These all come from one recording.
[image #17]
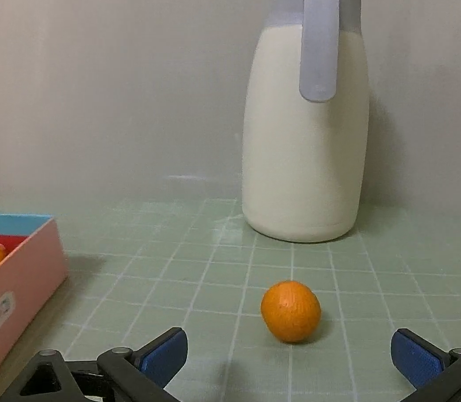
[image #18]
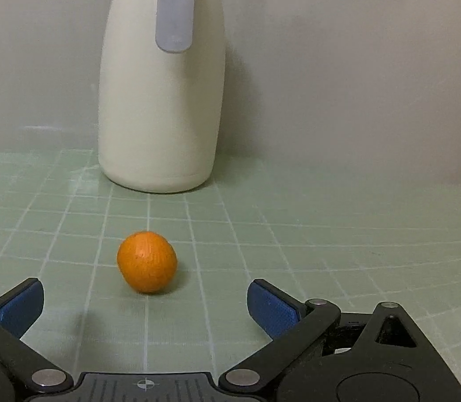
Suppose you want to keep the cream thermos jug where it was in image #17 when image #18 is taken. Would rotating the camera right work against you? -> yes
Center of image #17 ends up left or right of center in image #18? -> left
